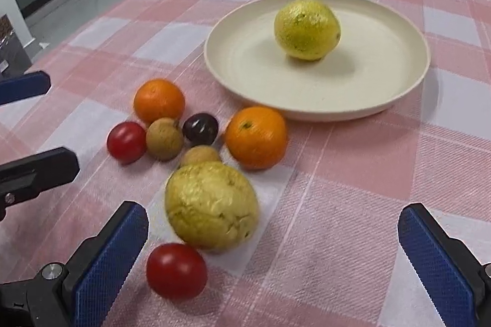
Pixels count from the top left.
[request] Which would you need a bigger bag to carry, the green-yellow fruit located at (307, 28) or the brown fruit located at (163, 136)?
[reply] the green-yellow fruit
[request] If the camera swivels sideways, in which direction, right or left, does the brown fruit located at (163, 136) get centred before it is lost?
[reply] left
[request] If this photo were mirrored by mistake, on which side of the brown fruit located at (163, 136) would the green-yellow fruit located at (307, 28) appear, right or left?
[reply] left
